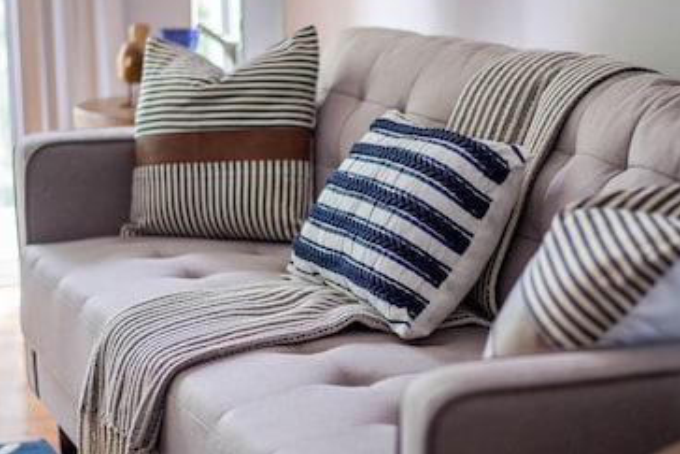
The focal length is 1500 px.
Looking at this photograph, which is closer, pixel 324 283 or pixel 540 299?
pixel 540 299

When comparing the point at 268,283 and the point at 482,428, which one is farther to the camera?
the point at 268,283

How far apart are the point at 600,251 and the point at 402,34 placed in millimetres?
1570

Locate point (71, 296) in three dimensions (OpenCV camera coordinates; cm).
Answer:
(-52, 13, 291)

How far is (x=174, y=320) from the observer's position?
2.55 metres

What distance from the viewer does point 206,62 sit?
134 inches

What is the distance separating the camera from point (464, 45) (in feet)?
9.87

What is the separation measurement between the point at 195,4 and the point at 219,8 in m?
0.36

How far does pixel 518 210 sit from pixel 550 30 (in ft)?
3.45

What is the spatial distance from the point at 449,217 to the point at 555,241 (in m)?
0.57

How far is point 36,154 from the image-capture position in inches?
129

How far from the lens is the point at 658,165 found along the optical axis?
2.22m

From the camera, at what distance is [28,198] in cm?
330

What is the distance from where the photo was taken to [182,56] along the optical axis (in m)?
3.42

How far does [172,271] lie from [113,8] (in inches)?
80.0

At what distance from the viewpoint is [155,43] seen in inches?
136

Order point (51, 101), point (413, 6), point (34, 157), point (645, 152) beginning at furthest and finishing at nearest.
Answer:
point (51, 101) → point (413, 6) → point (34, 157) → point (645, 152)

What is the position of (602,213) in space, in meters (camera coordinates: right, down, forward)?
(0.33, -0.02, 1.86)

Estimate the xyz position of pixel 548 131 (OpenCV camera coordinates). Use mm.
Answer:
(350, -160, 2504)

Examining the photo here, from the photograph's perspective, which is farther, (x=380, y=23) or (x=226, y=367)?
(x=380, y=23)

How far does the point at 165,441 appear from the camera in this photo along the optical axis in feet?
7.80

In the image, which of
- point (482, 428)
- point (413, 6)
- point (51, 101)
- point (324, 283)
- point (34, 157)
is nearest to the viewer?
point (482, 428)

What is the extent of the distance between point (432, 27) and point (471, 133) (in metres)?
1.34
